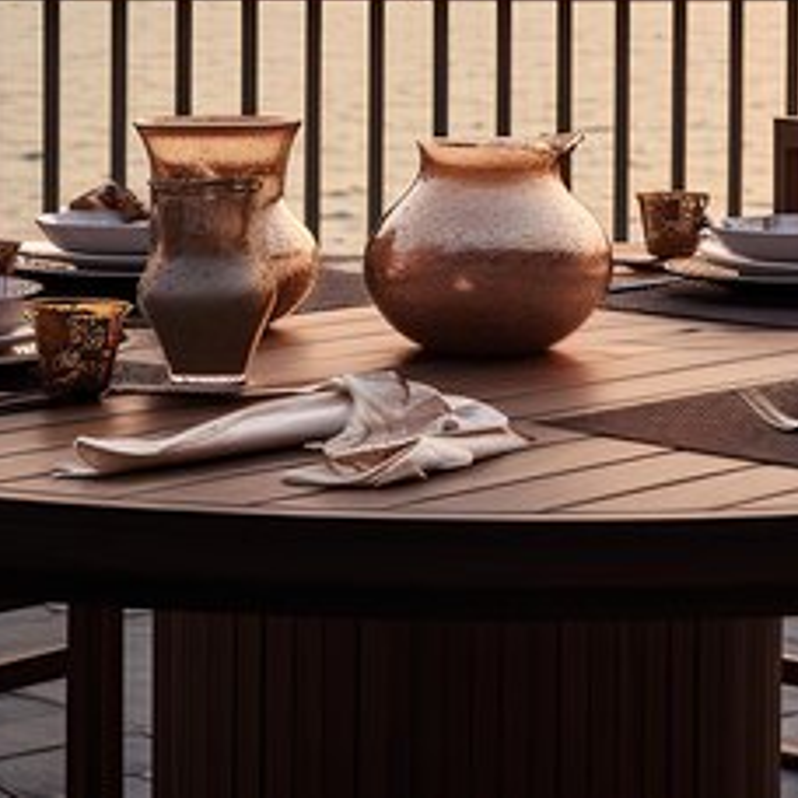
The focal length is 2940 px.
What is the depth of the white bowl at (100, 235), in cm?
295.4
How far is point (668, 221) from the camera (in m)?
3.15
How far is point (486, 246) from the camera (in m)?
2.52
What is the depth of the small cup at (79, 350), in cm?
227.3
